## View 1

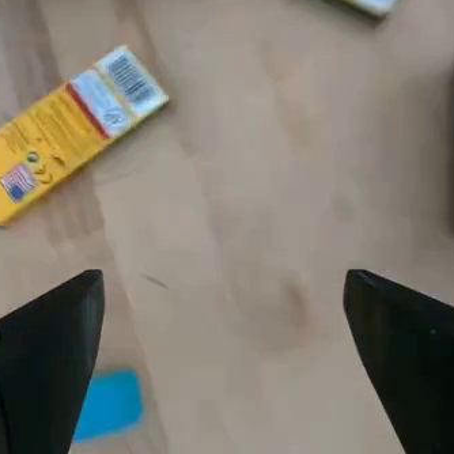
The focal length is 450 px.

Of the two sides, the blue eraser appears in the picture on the left.
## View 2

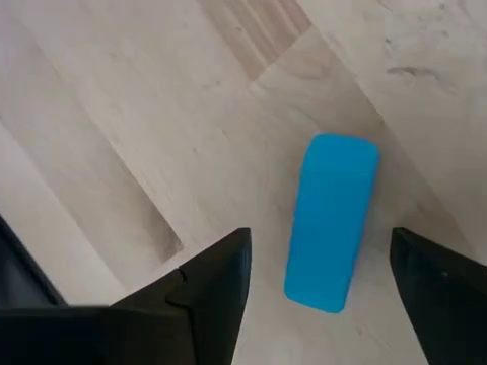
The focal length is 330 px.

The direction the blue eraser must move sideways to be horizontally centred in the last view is left.
